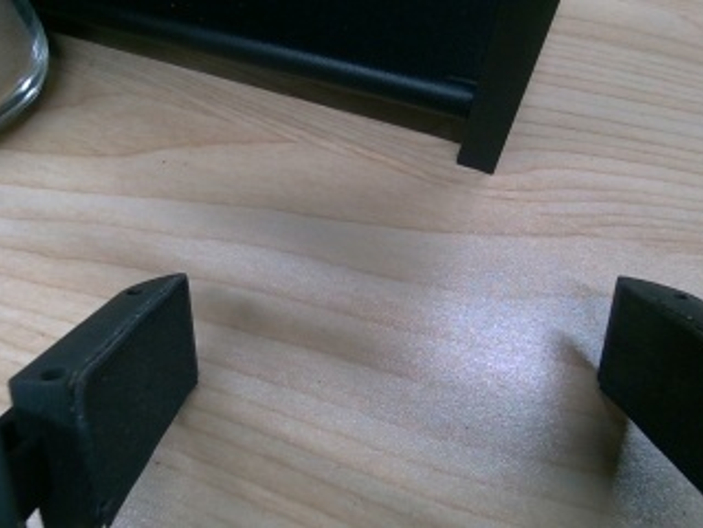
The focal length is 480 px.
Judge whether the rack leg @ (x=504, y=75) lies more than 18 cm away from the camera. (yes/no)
no
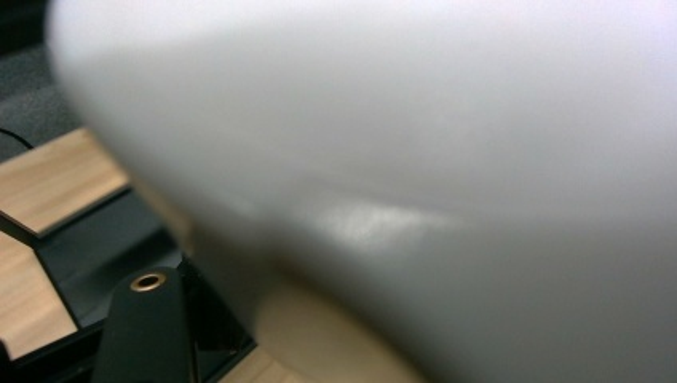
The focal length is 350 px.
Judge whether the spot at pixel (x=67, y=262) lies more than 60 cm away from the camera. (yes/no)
no
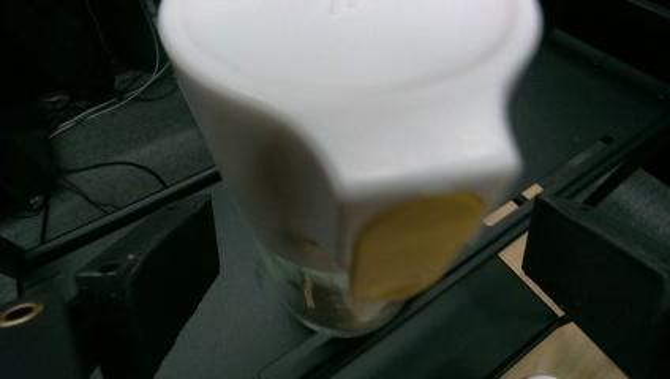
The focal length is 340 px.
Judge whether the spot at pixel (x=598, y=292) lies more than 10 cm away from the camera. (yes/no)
no
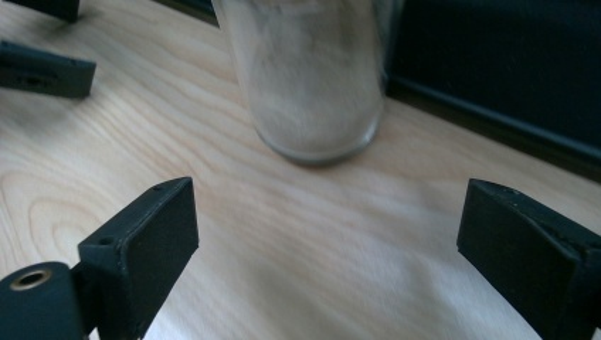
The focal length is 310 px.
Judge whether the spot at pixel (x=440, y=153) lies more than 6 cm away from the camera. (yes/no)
yes
